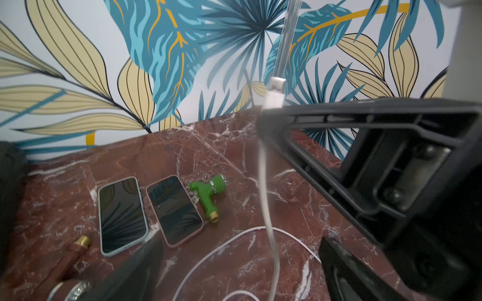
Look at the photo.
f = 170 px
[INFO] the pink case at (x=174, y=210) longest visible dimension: 14.8 cm
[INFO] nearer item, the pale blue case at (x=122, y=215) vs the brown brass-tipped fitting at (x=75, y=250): the brown brass-tipped fitting
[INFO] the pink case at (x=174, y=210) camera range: 35.4 cm
